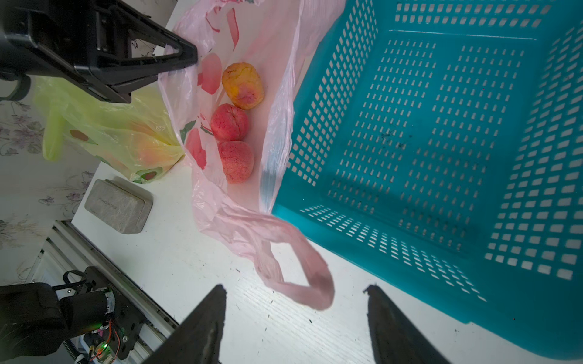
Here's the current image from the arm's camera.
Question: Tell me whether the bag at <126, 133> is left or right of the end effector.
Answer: left

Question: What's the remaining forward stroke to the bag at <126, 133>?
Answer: 27.2cm

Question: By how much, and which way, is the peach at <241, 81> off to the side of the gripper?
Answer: left by 8.6cm

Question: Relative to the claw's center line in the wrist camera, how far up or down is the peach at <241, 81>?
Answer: up by 7.5cm

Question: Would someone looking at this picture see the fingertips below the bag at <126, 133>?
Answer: yes

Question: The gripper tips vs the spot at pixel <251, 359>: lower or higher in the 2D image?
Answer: higher

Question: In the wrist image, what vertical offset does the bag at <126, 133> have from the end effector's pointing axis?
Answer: up by 0.2cm

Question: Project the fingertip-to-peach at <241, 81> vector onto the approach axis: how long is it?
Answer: 29.8cm

